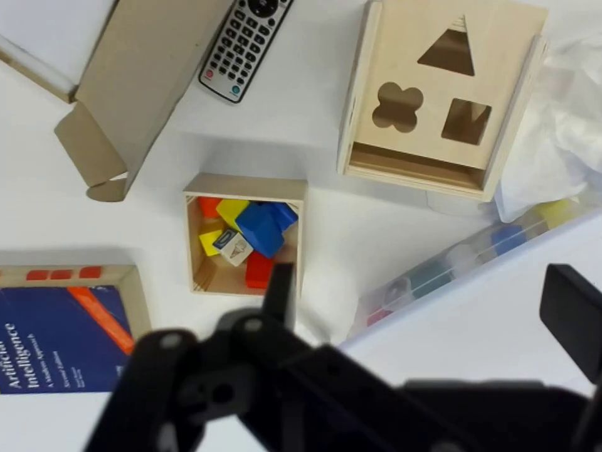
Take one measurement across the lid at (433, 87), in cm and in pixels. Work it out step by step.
Physical span ≈ 14.8 cm
Edge pixels: (352, 72), (526, 106)
Span in pixels = sqrt((526 - 352)^2 + (106 - 72)^2) = 177 px
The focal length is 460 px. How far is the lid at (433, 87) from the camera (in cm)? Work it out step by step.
Depth = focal length * physical span / span in pixels = 460 * 14.8 / 177 = 38.5 cm
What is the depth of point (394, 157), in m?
0.415
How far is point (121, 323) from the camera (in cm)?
59.5
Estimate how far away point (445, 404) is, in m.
0.091
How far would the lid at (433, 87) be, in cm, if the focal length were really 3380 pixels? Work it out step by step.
Depth = focal length * physical span / span in pixels = 3380 * 14.8 / 177 = 282.6 cm
